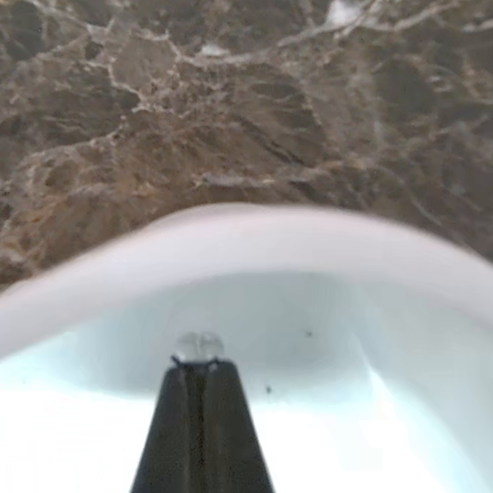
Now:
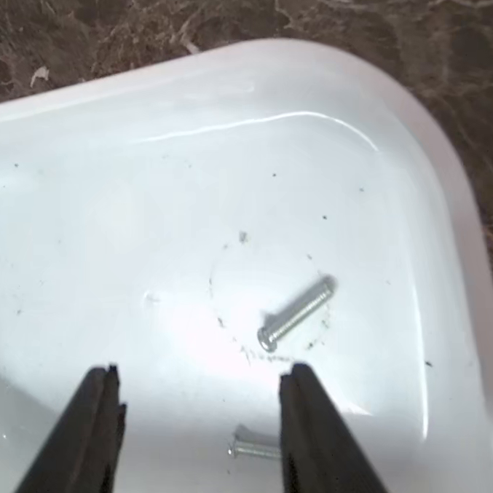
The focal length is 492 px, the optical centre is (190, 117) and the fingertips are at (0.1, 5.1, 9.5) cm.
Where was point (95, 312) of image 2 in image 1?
out of view
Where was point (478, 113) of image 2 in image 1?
[433, 176]
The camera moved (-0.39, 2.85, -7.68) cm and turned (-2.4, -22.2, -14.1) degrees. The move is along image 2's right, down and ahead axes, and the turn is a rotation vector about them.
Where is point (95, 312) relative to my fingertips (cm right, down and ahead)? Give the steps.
In image 1: out of view, so can't triangulate
Depth: about 22.5 cm
Right of the camera: about -4.3 cm
Down from the camera: about 8.3 cm
From the fingertips = (right, down, depth) - fingertips = (-4.3, 8.3, 22.5) - (0.1, 5.1, 9.5) = (-4.4, 3.2, 13.0) cm
Between the fingers? no
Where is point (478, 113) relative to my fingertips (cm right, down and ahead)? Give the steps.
In image 1: (433, 176)
Lens distortion: small
Without the rotation = (433, 176) rotated by (2.4, 22.2, 14.1) degrees = (708, 276)
Disparity in x = 708 - 478 = 230 px
Pixels from centre = 708 - 190 = 518 px
Depth = (focal length * move right - pixels from centre * move ahead) / disparity = (492 * (-0.39) - 518 * (-7.68)) / 230 = (-191.88 - (-3978.24)) / 230 = 3786.36 / 230 = 16.5 cm
Right of the camera = (x - centre x) * depth / focal length = (478 - 190) * 16.5 / 492 = 9.7 cm
Down from the camera = (y - centre y) * depth / focal length = (113 - 117) * 16.5 / 492 = -0.1 cm
From the fingertips = (right, down, depth) - fingertips = (9.7, -0.1, 16.5) - (0.1, 5.1, 9.5) = (9.6, -5.2, 7.0) cm
Between the fingers? no
